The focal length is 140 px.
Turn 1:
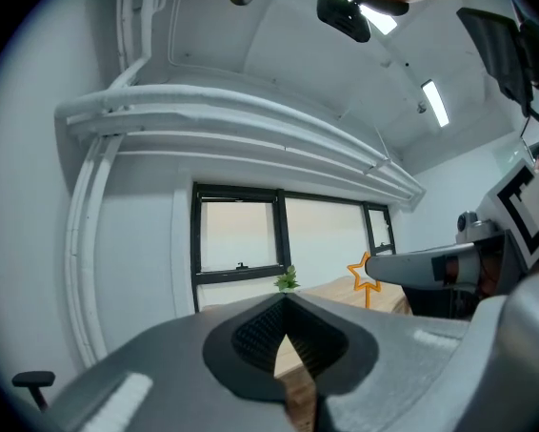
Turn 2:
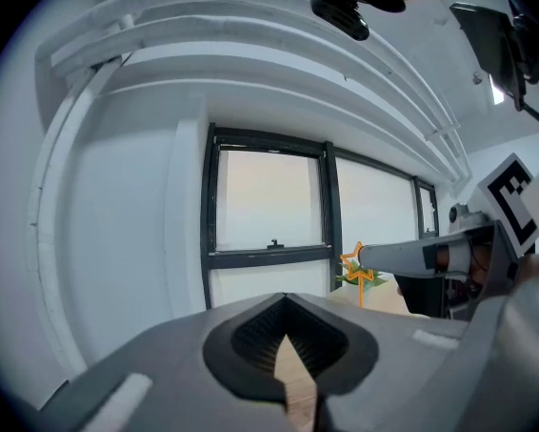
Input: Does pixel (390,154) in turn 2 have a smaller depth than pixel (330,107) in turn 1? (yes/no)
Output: yes
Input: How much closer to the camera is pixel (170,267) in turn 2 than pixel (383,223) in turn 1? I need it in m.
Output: 1.82 m
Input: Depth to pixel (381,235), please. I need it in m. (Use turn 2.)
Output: 1.14 m
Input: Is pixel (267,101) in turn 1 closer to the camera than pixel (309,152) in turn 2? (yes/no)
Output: yes
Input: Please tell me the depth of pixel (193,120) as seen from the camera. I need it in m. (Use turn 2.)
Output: 0.57 m
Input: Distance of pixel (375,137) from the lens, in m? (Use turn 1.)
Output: 2.30 m
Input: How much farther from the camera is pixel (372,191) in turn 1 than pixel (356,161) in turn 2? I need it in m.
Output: 0.78 m
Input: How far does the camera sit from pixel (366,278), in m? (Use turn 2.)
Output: 0.39 m
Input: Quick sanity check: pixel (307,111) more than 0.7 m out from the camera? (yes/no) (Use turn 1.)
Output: yes
